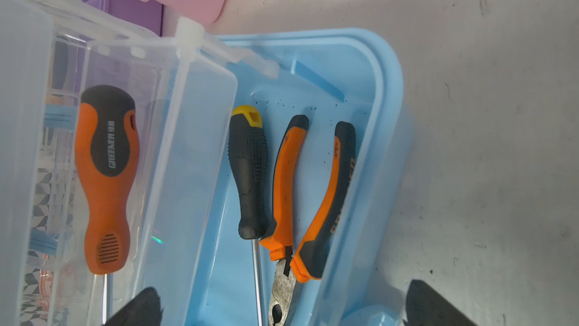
The up/down offset of the handle seen at column 107, row 149 from the tool axis, in the gripper frame, is 32 millimetres up.
Compared with the fingertips, the handle seen at column 107, row 149 sits off to the side by 81 millimetres to the left.
